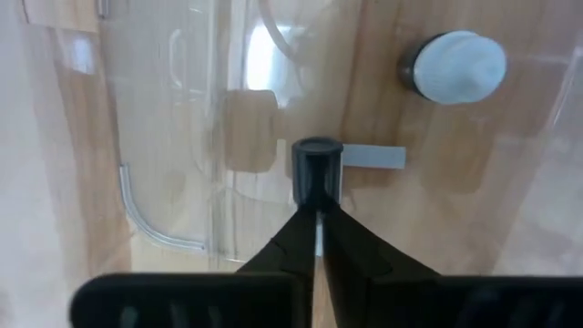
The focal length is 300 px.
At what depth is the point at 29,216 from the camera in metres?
0.160

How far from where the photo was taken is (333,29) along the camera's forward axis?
10.7 centimetres

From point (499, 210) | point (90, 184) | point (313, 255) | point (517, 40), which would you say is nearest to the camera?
point (313, 255)

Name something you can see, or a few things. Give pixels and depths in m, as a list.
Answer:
- dark-capped bottle [316, 168]: 0.100 m
- white-capped bottle [454, 66]: 0.080 m

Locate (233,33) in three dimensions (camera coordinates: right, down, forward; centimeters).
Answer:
(-2.3, -5.1, 11.2)

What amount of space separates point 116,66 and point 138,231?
0.267 ft

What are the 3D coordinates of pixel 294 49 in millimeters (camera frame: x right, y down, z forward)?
(0, -44, 111)

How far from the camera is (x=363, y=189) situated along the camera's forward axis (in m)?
0.126

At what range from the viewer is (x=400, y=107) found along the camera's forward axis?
113 mm

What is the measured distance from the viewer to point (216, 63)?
0.117 metres

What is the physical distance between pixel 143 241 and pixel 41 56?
0.315ft

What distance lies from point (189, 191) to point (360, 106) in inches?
3.39

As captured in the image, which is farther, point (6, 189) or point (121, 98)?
point (6, 189)

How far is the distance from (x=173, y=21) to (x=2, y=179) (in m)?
0.130

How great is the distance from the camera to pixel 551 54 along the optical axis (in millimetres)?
100

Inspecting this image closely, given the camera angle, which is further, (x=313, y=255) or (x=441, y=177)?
(x=441, y=177)

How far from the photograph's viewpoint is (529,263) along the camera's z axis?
12.8 centimetres

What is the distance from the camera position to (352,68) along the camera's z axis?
0.111 m
